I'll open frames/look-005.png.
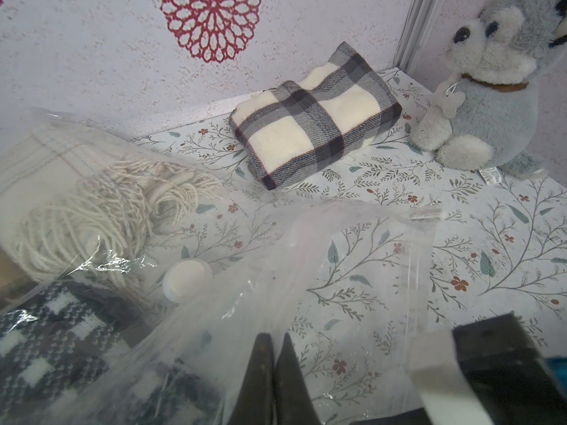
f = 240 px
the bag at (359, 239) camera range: 32.1 cm
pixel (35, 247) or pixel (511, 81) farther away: pixel (511, 81)
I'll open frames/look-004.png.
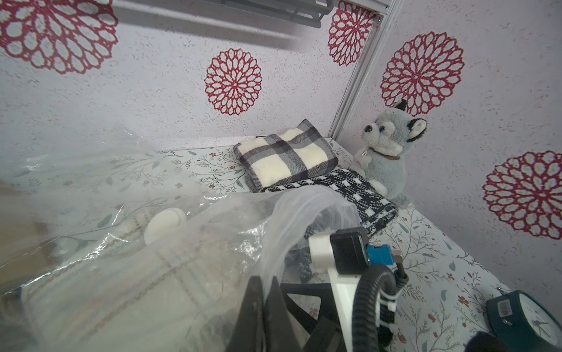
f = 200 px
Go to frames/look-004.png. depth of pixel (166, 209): 38.9 cm
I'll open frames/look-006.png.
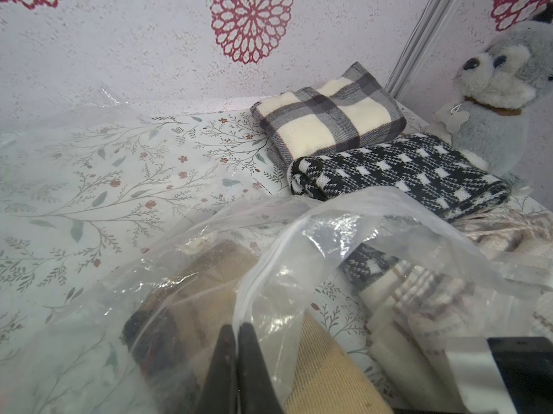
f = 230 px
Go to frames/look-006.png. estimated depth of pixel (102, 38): 35.9 cm
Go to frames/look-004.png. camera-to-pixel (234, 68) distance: 52.1 cm
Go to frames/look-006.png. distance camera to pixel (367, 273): 28.5 cm
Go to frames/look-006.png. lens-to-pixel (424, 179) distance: 36.5 cm
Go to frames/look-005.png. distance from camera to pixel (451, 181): 37.3 cm
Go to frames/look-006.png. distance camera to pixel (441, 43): 61.3 cm
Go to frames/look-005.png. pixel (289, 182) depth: 35.5 cm
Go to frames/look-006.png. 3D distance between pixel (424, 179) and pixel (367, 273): 17.1 cm
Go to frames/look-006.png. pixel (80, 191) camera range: 30.8 cm
